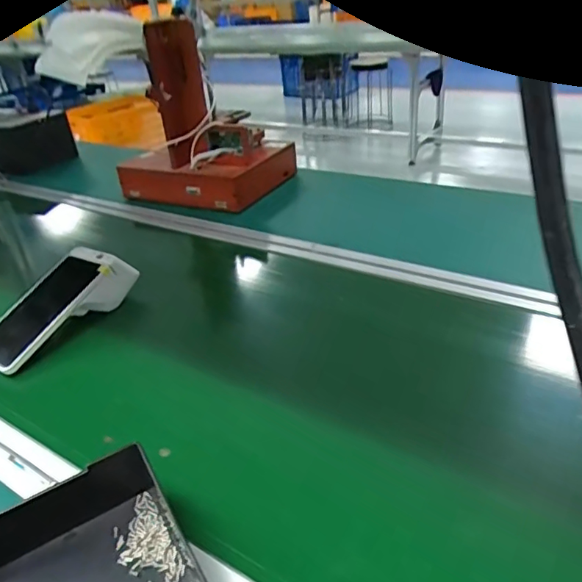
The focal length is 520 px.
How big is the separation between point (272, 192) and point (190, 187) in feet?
0.506

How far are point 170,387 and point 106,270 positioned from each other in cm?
20.1

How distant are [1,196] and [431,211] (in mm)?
1042

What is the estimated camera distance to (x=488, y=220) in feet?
3.360

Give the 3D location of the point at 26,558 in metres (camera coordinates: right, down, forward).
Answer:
(-0.189, 0.192, 0.370)

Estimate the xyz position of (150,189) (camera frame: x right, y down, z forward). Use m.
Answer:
(-0.257, -0.186, 0.943)

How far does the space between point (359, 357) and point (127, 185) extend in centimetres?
58.8

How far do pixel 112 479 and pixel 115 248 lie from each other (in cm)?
60.8

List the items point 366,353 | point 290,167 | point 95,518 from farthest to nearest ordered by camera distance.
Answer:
point 366,353, point 290,167, point 95,518

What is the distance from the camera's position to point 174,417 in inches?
20.03

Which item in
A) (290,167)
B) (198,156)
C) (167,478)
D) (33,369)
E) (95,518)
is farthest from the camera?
(290,167)

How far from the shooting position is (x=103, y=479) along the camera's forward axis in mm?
387

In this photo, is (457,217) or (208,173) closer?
(208,173)

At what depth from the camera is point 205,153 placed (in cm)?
90.9

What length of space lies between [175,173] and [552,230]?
84.6cm

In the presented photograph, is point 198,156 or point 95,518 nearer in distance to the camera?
point 95,518

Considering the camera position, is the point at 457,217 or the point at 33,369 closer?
the point at 33,369

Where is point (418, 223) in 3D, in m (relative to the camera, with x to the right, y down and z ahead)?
(0.258, -0.137, 1.043)

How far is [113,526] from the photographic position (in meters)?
0.382

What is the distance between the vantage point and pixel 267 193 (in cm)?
96.5

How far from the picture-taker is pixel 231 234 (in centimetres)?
91.5

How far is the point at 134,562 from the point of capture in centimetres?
35.7

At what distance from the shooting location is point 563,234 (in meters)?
0.110
